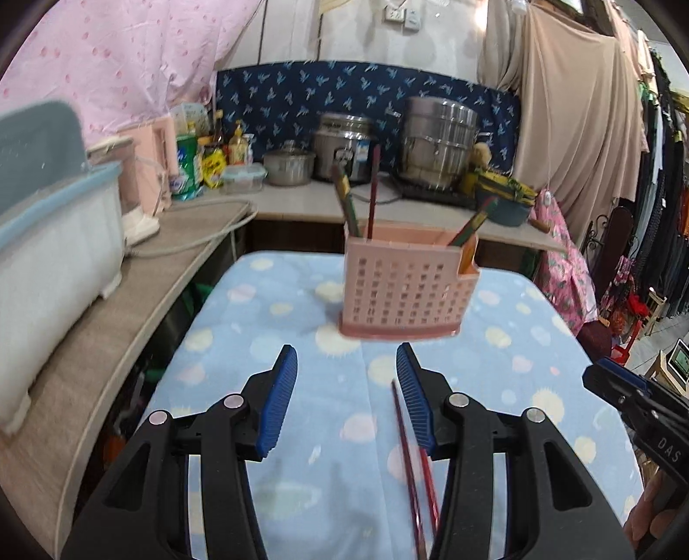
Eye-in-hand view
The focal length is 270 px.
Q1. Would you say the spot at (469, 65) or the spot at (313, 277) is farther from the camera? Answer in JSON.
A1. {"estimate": "spot at (469, 65)"}

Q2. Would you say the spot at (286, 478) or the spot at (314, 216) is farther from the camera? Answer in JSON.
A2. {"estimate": "spot at (314, 216)"}

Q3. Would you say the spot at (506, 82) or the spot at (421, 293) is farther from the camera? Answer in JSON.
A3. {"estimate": "spot at (506, 82)"}

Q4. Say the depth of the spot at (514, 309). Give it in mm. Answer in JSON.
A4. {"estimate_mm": 442}

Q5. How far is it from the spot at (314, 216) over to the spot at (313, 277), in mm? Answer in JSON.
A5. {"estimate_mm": 236}

